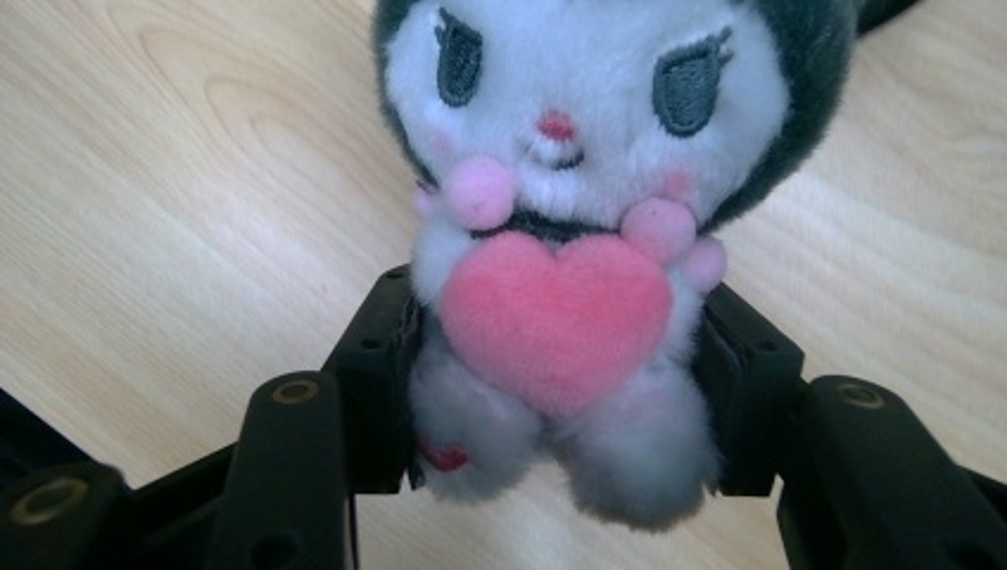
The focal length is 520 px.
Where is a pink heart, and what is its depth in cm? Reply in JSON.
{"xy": [554, 317], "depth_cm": 5.9}
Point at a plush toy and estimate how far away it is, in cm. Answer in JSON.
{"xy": [602, 122], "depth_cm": 5.8}
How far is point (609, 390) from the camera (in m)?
0.06
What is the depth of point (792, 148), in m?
0.06
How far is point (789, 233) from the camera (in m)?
0.18
